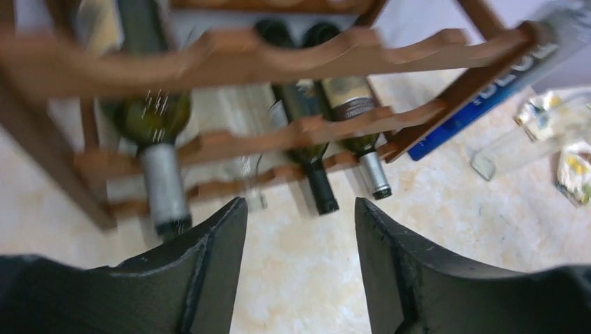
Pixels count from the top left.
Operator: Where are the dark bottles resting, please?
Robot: The dark bottles are resting in the brown rack.
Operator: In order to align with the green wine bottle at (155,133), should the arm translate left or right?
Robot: Left
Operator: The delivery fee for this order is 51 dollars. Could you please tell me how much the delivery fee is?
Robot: 51 dollars
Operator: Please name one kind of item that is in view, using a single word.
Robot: Bottle
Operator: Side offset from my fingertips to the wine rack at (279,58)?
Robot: 0.014 m to the left
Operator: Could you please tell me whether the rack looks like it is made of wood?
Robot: Yes, it does.
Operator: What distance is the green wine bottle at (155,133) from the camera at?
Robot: 0.231 m
